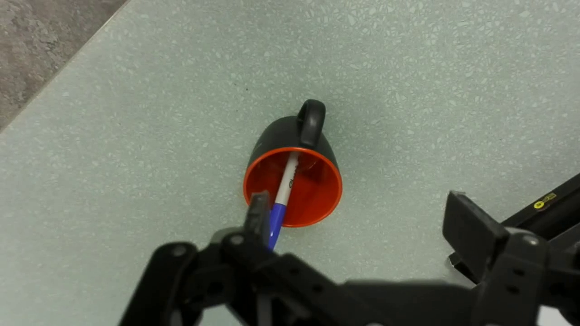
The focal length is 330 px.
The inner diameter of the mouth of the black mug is 8.2 cm.
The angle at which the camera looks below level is 59 deg.
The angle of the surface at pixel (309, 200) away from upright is 7 deg.
